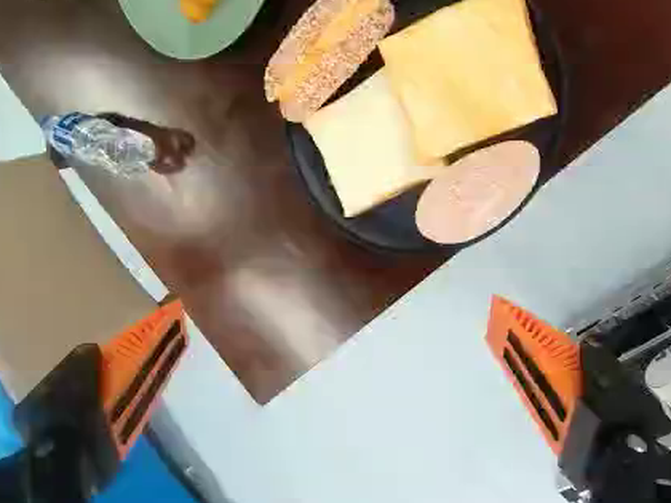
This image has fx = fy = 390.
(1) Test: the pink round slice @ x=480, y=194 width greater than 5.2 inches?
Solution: Nope.
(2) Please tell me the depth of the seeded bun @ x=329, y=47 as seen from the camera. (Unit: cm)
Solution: 31.6 centimetres.
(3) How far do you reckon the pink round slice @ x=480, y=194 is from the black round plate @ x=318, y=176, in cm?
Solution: 17.3 centimetres.
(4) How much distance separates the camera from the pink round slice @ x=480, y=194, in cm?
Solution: 29.5 centimetres.
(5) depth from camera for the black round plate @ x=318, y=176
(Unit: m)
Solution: 0.406 metres.
